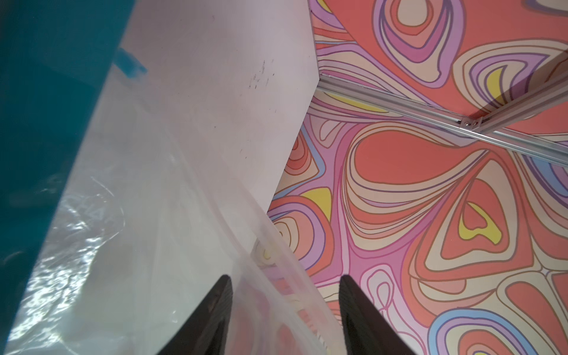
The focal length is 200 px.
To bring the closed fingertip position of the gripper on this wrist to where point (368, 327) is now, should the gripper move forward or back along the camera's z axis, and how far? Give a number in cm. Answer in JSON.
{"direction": "back", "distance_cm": 3.1}

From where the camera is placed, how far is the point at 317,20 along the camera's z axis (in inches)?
17.42

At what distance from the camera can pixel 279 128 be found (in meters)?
0.452

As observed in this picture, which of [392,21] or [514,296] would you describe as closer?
[392,21]

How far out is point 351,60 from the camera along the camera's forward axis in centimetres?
52.2

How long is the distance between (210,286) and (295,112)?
1.303 ft

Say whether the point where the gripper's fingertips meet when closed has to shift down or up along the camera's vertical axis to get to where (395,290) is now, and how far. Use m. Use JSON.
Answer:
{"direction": "down", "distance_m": 0.246}

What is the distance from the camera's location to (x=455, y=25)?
342mm

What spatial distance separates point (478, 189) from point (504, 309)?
0.275 metres

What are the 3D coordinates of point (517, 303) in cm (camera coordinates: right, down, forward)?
(55.9, 29.1, 47.7)

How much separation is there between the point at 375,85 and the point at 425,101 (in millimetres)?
140

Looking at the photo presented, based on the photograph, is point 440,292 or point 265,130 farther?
point 440,292

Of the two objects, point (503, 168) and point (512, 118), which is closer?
point (512, 118)

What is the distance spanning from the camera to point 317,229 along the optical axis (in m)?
0.612

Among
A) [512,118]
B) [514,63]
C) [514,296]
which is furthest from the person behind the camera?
[514,296]

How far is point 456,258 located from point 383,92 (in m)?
0.464

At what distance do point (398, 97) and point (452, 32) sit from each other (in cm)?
23.0

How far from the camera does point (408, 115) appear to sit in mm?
585

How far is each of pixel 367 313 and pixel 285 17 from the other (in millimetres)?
371

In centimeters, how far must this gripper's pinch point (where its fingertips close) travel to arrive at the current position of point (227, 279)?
2.8

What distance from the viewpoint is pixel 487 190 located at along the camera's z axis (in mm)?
522

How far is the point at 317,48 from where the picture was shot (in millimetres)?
530

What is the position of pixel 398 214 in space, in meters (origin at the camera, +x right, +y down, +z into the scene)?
(0.319, 0.106, 0.562)

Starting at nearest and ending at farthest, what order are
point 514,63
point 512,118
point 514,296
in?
1. point 514,63
2. point 512,118
3. point 514,296

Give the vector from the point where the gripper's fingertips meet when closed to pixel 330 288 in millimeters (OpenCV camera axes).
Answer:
(132, 262, 486)

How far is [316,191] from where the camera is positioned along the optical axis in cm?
62.8

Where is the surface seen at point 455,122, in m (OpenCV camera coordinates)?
(0.462, -0.132, 0.540)
